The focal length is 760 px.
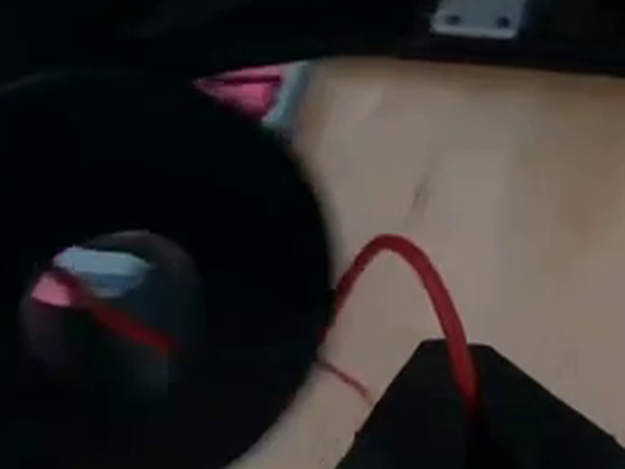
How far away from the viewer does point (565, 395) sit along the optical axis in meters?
0.298

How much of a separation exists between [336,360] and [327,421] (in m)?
0.030

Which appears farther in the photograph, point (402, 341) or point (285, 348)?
point (402, 341)

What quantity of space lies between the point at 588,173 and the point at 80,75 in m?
0.329

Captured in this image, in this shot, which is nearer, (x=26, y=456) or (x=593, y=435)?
(x=593, y=435)

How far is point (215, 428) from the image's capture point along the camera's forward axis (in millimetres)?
112

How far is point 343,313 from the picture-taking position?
34.9 centimetres

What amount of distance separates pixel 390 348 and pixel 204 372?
0.225m

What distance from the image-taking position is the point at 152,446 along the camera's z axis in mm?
112

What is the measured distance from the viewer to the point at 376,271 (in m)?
0.361

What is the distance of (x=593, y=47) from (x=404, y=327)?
8.30 inches

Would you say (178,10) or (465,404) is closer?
(465,404)

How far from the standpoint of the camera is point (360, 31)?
4.64 inches

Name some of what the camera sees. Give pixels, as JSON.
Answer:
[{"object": "cords", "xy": [444, 309]}]

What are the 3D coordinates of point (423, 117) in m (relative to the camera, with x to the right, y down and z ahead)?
(0.065, -0.067, 0.432)

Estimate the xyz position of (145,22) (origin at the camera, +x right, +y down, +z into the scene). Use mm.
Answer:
(-24, -31, 114)

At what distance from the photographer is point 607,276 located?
1.089 ft

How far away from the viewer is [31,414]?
108 millimetres
